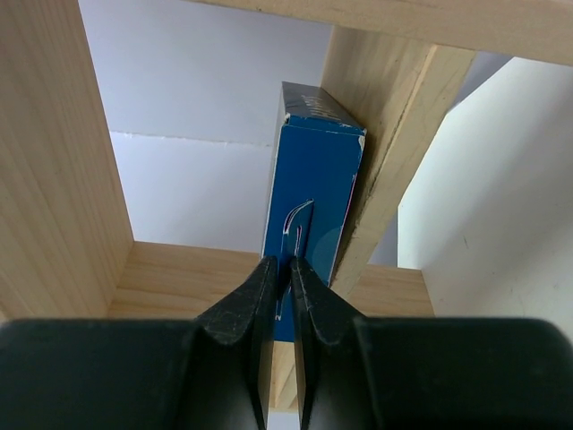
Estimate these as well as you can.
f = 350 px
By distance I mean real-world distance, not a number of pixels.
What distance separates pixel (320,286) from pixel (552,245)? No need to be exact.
29cm
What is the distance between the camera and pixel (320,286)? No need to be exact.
10cm
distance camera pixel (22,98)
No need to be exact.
22cm
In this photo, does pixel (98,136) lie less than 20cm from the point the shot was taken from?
No
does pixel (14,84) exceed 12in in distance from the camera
No
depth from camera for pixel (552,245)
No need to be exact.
30cm
